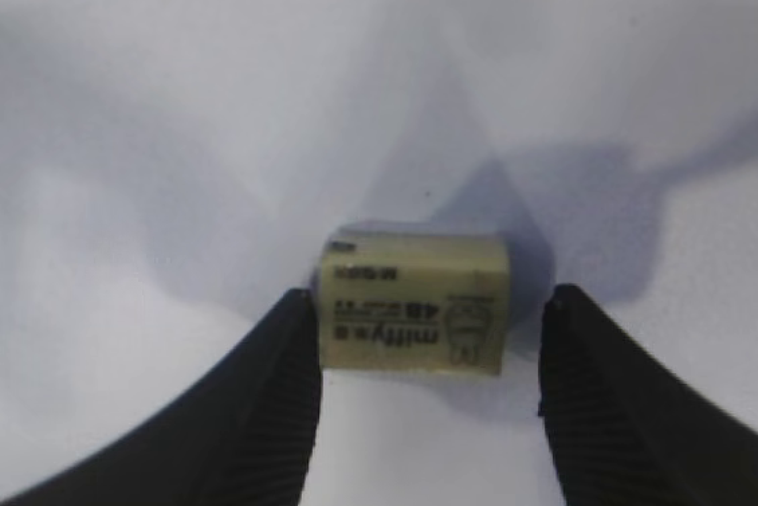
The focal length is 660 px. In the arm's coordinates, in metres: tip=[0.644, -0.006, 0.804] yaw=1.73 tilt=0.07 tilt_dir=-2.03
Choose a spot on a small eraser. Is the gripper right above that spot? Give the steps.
Small eraser: at (413, 321)
Where the gripper would land: (426, 306)
Offset right in the image ≈ -0.001 m
Offset up in the image ≈ 0.003 m
Image right, in the arm's axes = (cos(yaw), sin(yaw)) = (cos(1.73), sin(1.73)) = (-0.159, 0.987)
Image up, in the arm's axes = (-sin(yaw), cos(yaw)) = (-0.987, -0.159)
Move = offset right × image right + offset up × image up = -0.001 × (-0.159, 0.987) + 0.003 × (-0.987, -0.159) = (-0.003, -0.001) m
Target = tip + move = (0.644, -0.006) + (-0.003, -0.001) = (0.641, -0.007) m
Distance to move = √((-0.003)² + (-0.001)²) = 0.003 m
Lined up (within 0.02 m)? 0.003 < 0.02, so yes
